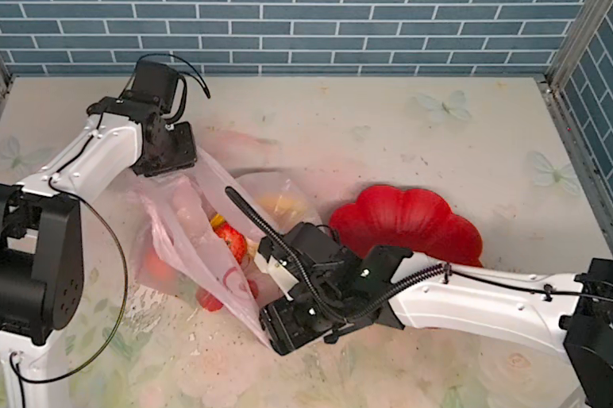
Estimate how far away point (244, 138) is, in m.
1.138
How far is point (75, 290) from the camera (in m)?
0.561
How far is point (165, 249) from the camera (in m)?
0.804
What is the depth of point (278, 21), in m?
1.162
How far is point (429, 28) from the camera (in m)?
1.175
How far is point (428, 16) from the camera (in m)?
1.155
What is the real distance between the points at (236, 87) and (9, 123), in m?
0.461
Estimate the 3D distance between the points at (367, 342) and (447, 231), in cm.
22.6
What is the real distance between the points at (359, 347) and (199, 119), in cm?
52.3
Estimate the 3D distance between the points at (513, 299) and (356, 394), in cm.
40.5
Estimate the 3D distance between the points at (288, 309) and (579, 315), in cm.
36.9
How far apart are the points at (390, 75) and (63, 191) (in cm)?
89.2
